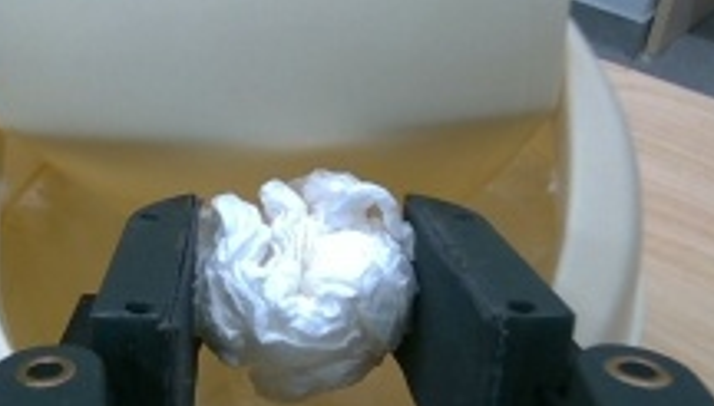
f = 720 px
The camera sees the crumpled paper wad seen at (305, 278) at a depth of 90 mm.
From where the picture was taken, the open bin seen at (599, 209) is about 113 mm away.
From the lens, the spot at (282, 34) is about 97 mm away.
